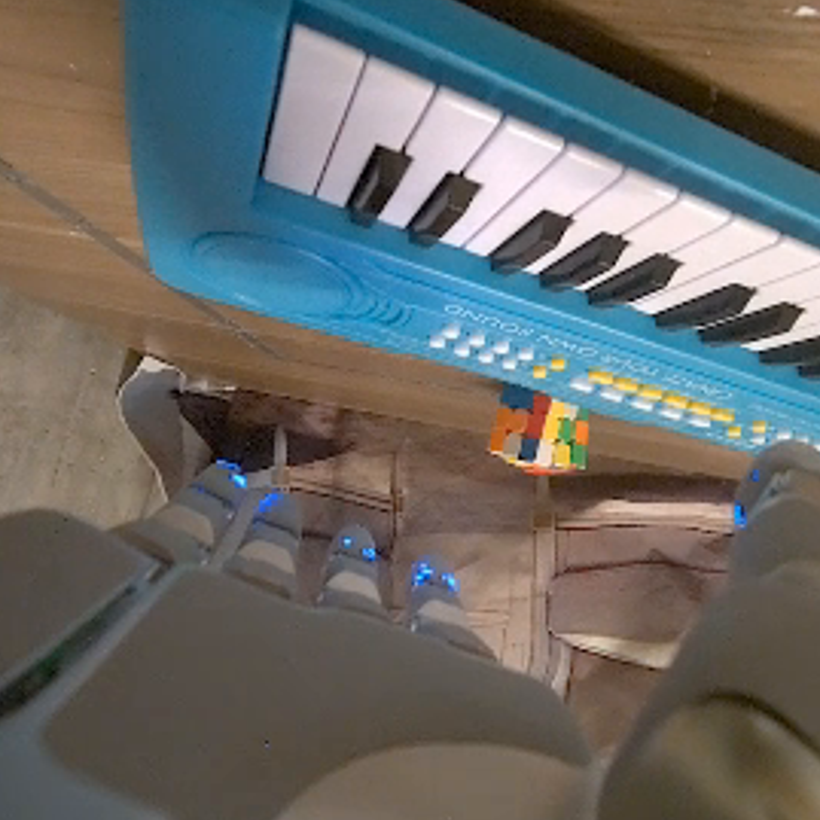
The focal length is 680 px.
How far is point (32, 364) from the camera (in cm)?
67.3
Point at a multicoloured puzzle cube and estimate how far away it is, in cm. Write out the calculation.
Position in the image: (544, 425)
Endpoints: (494, 422), (586, 445)
Apparent size = √((586 − 494)² + (445 − 422)²) = 95 px
True size ≈ 7.5 cm
Distance from the camera = focal length × true size ÷ apparent size = 680 × 7.5 ÷ 95 = 53.7 cm
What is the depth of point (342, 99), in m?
0.159
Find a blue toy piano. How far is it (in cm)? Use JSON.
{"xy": [413, 187], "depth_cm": 18.6}
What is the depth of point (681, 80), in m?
0.175
